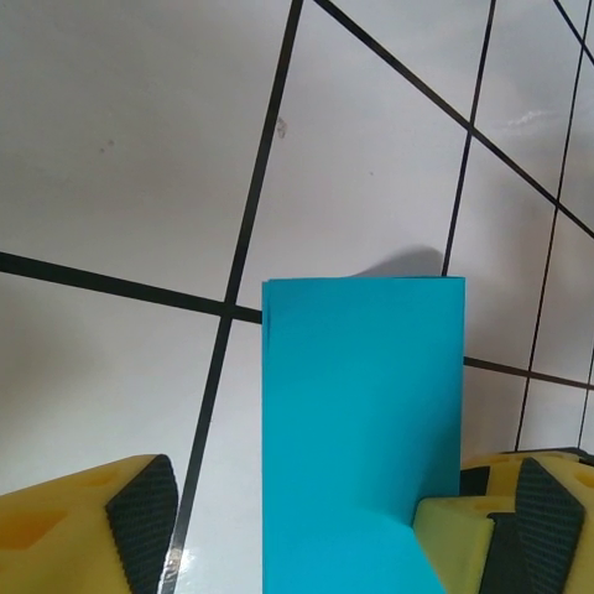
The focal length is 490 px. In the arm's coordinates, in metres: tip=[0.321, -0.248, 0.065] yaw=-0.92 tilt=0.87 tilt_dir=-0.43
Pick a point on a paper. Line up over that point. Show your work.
Paper: pixel (360, 422)
Spot straight below the gripper: (196, 412)
Gap right in the picture ~ 0.061 m
Gap up in the picture ~ -0.016 m
Picture right, in the arm's axes = (cos(yaw), sin(yaw)) = (cos(-0.92), sin(-0.92)) = (0.606, -0.796)
Picture up, in the arm's axes = (-sin(yaw), cos(yaw)) = (0.796, 0.606)
Move = gap right * picture right + gap up * picture up = 0.061 * (0.606, -0.796) + (-0.016) * (0.796, 0.606) = (0.024, -0.058) m
Target = tip + move = (0.321, -0.248) + (0.024, -0.058) = (0.345, -0.306) m
Distance to move = sqrt(0.024**2 + (-0.058)**2) = 0.063 m
Lined up before moving (within 0.02 m)? 0.063 >= 0.02, so no
